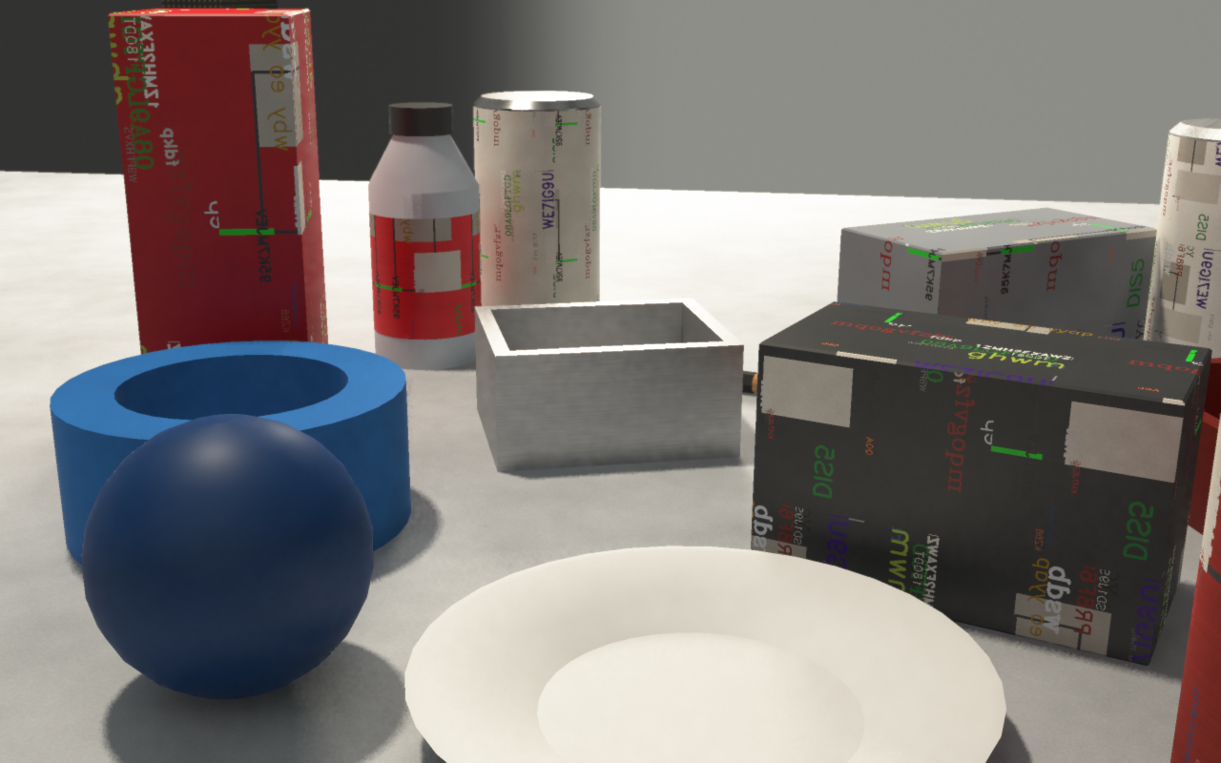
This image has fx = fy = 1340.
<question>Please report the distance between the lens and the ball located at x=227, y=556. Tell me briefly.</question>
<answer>The depth is 12.2 inches.</answer>
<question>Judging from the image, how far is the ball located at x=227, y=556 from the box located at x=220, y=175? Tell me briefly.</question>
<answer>Looks like 9.3 inches.</answer>
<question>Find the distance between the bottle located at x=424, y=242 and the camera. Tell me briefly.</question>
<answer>Roughly 24.5 inches.</answer>
